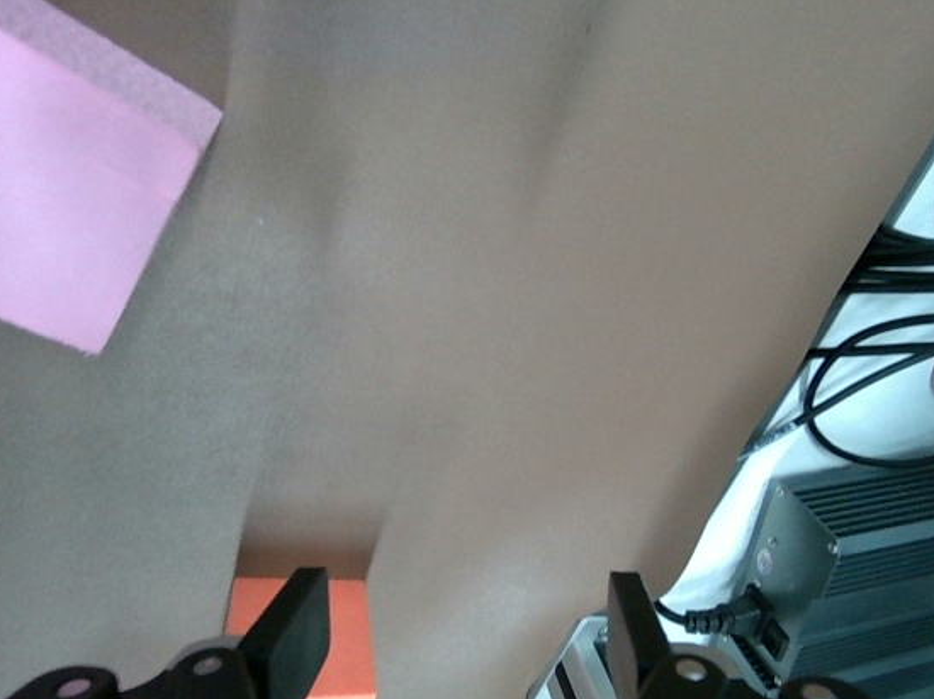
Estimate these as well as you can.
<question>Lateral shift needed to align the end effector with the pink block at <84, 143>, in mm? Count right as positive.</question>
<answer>-88</answer>
